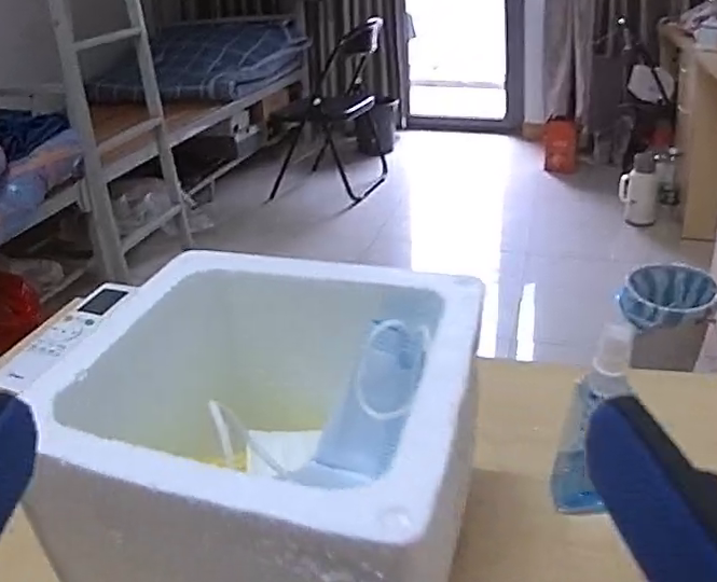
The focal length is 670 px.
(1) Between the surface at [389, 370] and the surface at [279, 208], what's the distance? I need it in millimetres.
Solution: 2592
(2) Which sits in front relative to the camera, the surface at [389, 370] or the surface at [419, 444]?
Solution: surface at [419, 444]
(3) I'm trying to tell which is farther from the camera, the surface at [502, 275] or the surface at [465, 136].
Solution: surface at [465, 136]
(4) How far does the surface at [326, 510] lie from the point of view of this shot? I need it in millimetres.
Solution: 198
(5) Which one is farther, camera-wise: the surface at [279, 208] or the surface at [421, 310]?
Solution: surface at [279, 208]
